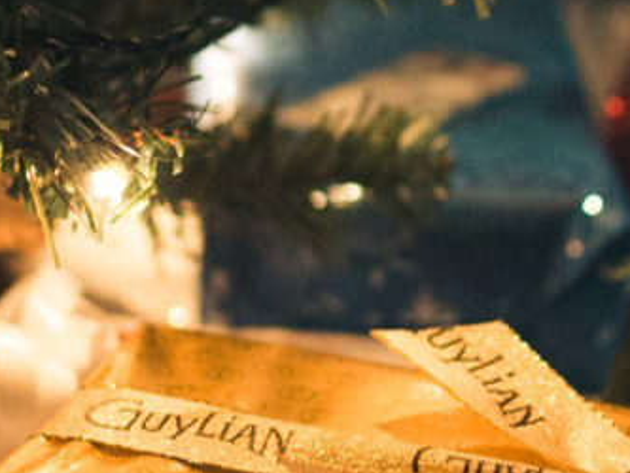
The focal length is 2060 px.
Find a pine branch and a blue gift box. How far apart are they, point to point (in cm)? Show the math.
Pine branch: at (315, 169), depth ≈ 56.5 cm
Blue gift box: at (496, 188), depth ≈ 63.2 cm
Difference across the image ≈ 5.6 cm
Depth difference = 63.2 - 56.5 = 6.7 cm
Total distance = sqrt(difference across the image^2 + depth difference^2) = sqrt(5.6^2 + 6.7^2) = 8.7 cm
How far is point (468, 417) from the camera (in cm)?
46.4
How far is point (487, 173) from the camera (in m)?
0.641
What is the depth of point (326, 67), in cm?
73.8
